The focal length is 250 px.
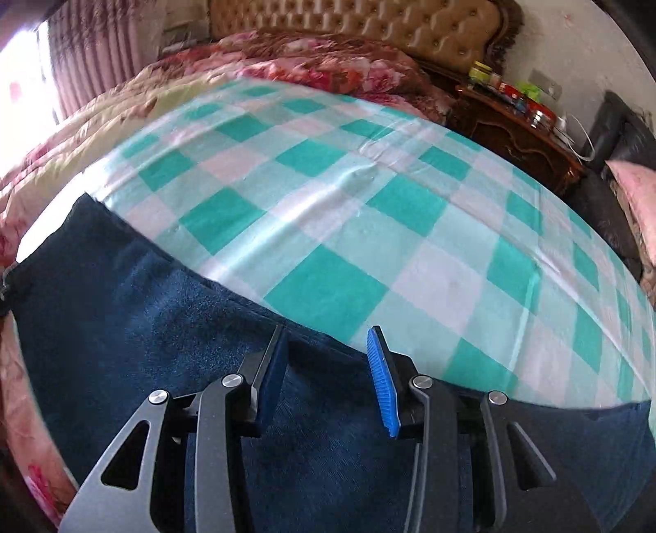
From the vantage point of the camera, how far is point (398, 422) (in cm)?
6.4

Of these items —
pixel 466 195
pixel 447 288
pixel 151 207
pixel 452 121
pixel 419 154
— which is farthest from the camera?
pixel 452 121

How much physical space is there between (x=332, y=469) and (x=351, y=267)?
0.404ft

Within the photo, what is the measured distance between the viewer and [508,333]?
144mm

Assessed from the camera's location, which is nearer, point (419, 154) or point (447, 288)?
point (447, 288)

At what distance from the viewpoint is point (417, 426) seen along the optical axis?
0.204ft

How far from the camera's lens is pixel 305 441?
100mm

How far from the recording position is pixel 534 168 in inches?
24.79

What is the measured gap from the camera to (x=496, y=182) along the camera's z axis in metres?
0.25

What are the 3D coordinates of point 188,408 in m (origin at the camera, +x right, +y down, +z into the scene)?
(-0.047, 0.045, 0.064)

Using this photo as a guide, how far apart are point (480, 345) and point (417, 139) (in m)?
0.27

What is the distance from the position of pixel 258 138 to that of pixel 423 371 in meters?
0.28

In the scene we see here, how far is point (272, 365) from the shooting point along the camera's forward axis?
0.09 meters

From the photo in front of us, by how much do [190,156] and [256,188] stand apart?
4.46 inches

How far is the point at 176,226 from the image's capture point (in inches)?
7.16

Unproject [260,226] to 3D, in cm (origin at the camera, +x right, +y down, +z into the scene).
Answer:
(-5.3, -3.4, 18.5)

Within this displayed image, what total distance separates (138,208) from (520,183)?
46.0cm

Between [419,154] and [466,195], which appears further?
[419,154]

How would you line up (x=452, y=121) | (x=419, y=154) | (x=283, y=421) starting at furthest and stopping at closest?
1. (x=452, y=121)
2. (x=419, y=154)
3. (x=283, y=421)

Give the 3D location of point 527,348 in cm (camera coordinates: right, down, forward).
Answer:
(14.4, 5.7, 13.7)

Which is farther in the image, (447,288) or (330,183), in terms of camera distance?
(330,183)

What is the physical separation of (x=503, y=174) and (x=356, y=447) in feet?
1.15

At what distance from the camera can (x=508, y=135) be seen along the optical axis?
0.62m
